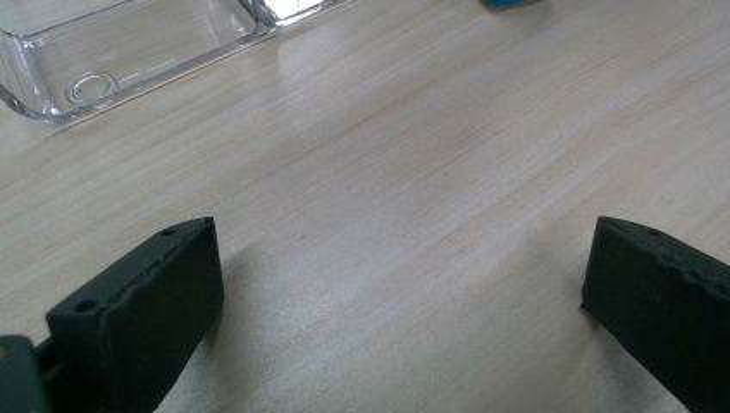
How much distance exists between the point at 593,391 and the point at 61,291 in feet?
0.445

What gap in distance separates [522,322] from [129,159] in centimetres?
12.4

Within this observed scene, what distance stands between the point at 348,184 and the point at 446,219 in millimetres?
30

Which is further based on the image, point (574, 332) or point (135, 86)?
point (135, 86)

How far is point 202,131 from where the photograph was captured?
0.395 ft

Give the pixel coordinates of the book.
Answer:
[507, 6]

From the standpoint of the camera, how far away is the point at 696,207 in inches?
4.30

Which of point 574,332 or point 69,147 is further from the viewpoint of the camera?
point 69,147

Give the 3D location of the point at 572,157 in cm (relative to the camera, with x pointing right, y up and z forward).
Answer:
(6.6, 1.5, 11.7)

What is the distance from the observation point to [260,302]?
0.315 feet

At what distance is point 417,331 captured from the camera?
0.093 m

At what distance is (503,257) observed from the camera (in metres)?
0.102

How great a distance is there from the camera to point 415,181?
11.3 centimetres

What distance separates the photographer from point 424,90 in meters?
0.129

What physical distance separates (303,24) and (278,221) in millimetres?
83

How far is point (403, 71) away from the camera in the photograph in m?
0.133

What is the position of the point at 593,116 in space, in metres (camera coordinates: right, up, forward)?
(0.077, 0.030, 0.124)
